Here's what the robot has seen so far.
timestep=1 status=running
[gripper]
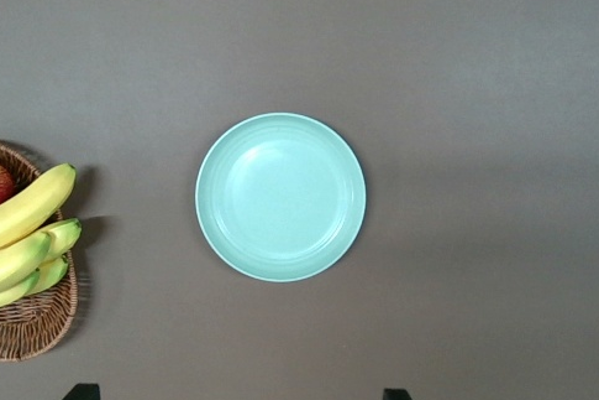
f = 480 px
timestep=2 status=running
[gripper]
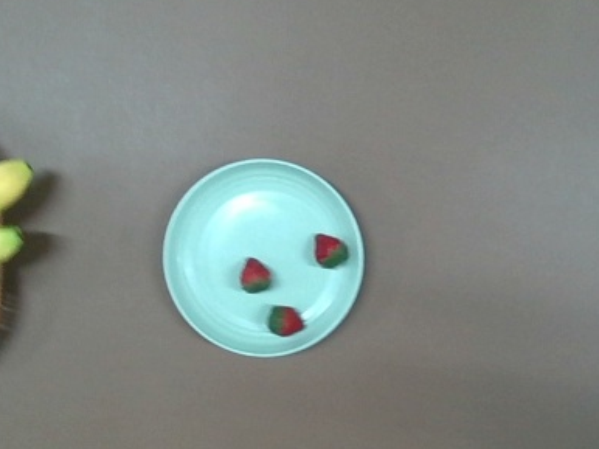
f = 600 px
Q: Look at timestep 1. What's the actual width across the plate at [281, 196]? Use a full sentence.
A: The plate at [281, 196] measures 200 mm across.
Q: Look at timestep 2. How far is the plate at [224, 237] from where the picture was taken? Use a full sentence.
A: The distance between the lens and the plate at [224, 237] is 618 mm.
